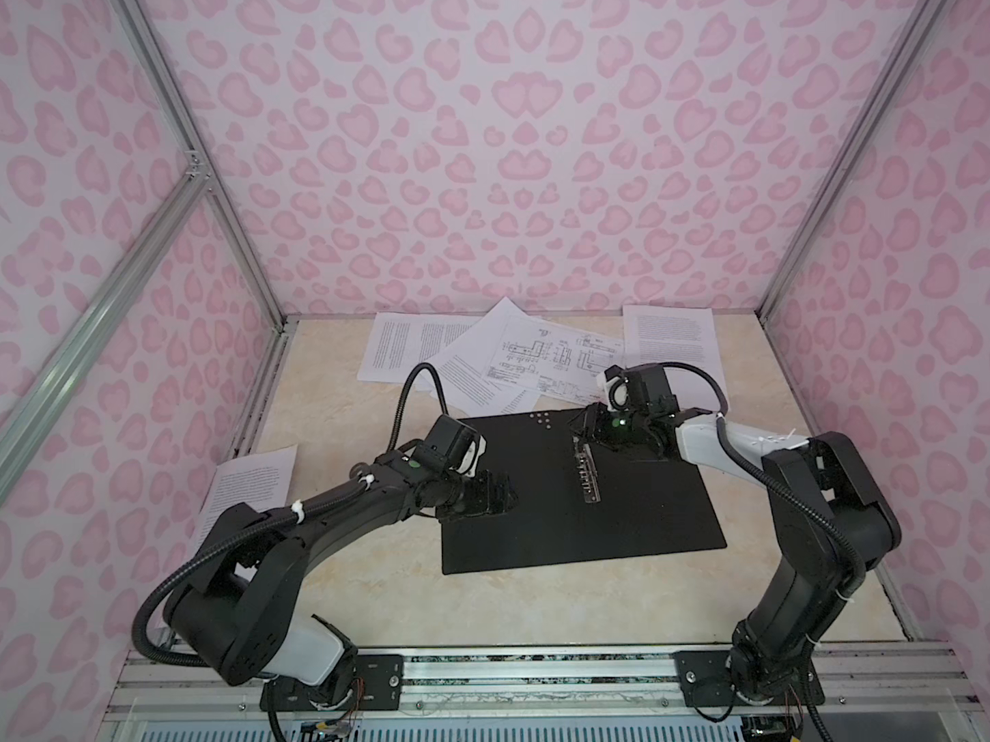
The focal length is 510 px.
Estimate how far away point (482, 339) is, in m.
1.180
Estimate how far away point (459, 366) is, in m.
1.135
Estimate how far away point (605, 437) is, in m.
0.860
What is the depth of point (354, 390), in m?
1.101
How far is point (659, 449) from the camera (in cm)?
72.9
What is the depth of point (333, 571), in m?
0.859
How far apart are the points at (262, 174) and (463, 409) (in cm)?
60.6
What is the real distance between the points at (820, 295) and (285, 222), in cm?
113.3
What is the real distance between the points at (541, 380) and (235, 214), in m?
0.717
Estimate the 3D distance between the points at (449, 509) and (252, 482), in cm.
44.2
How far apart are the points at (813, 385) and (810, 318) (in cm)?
14.6
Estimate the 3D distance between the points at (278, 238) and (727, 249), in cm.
98.0
